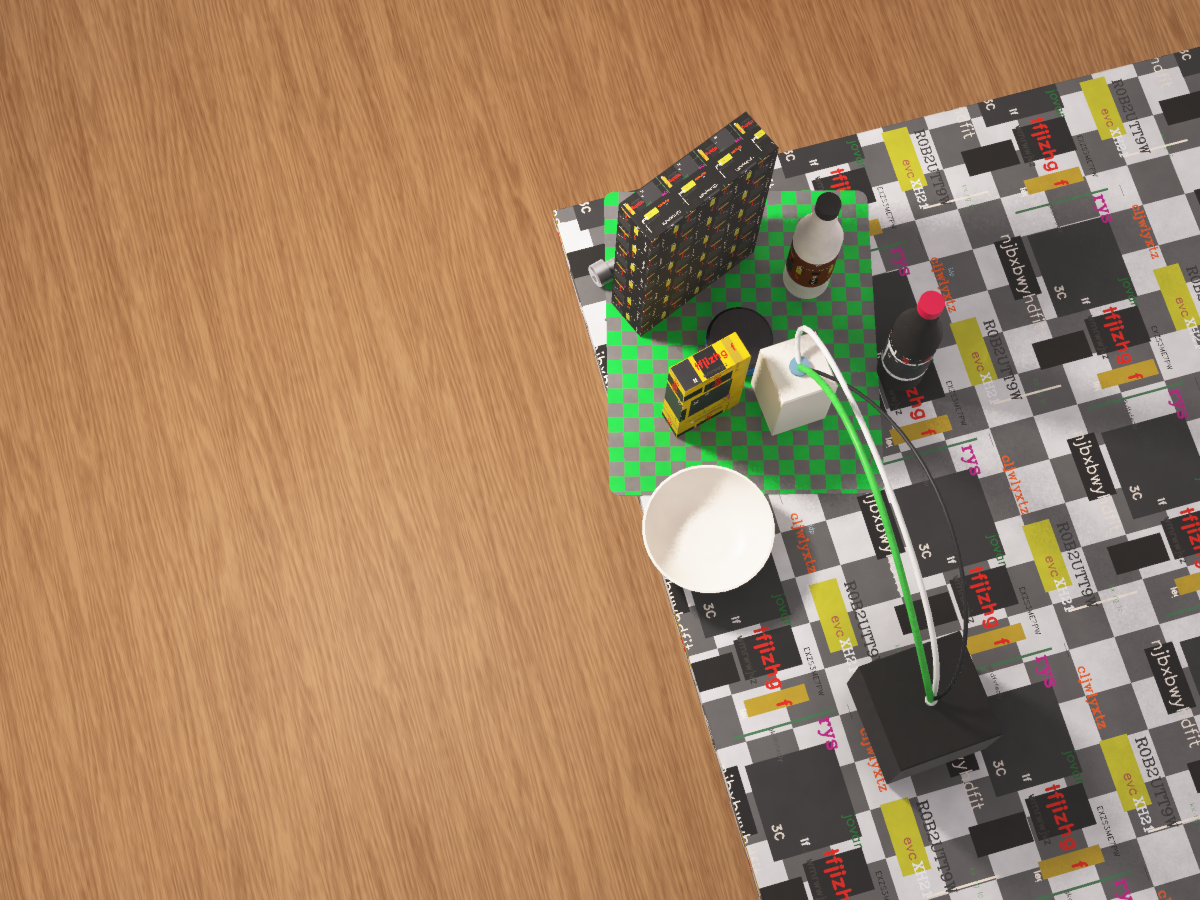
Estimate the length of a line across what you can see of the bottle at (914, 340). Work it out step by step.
Physical span ≈ 5.7 cm
Edges: (892, 329), (935, 351)
Span in pixels = √((935 − 892)² + (351 − 329)²) = 48 px
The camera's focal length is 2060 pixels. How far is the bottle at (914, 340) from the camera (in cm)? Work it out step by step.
Distance from the camera = focal length × physical span / span in pixels = 2060 × 5.7 / 48 = 244.6 cm
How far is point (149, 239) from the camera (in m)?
3.625
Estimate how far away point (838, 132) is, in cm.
371.7
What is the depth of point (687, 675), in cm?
341.5
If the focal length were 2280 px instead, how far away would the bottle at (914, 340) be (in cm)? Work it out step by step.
Distance from the camera = focal length × physical span / span in pixels = 2280 × 5.7 / 48 = 270.8 cm
